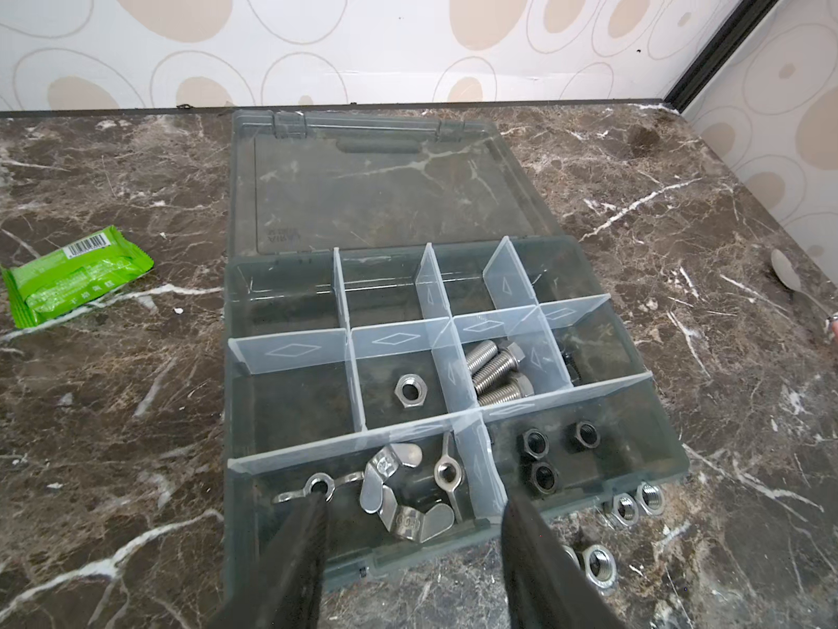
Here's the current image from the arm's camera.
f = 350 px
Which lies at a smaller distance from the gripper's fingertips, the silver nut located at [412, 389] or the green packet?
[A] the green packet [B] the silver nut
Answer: B
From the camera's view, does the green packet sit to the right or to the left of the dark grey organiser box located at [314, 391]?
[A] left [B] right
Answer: A
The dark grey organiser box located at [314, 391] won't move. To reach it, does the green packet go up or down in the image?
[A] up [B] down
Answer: B
